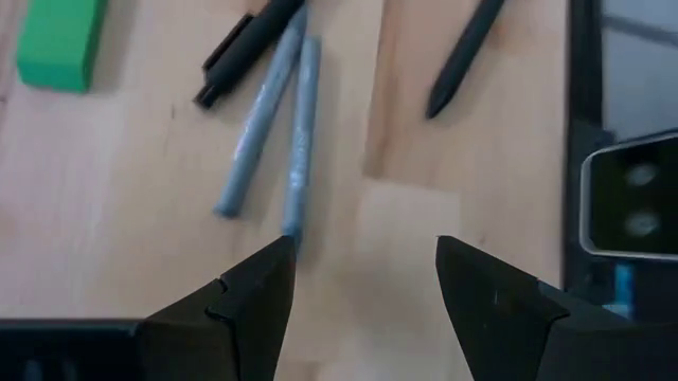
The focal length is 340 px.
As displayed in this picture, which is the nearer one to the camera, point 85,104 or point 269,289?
point 269,289

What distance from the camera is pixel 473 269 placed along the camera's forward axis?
0.084 meters

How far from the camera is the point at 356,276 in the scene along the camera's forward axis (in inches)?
5.10

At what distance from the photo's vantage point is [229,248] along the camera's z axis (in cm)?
12.2

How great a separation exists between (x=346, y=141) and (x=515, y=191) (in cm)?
7.7

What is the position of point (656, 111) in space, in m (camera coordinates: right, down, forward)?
(0.155, -0.041, 0.167)

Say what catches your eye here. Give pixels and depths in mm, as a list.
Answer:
- black pen (249, 48): 126 mm
- green eraser (63, 43): 115 mm

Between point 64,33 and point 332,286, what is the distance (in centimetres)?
12.8

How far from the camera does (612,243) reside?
12.9 cm

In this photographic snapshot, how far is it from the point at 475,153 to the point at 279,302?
10.5 cm

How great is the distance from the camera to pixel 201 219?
0.121 m

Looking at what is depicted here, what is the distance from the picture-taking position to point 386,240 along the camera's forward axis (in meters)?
0.134

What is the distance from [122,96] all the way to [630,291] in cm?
21.6

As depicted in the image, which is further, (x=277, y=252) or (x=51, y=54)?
(x=51, y=54)

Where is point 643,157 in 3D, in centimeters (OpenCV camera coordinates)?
(11.1, -1.3, 12.4)

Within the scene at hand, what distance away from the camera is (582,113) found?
0.523 feet

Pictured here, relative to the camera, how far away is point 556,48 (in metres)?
0.164

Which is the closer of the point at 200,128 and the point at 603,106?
the point at 200,128
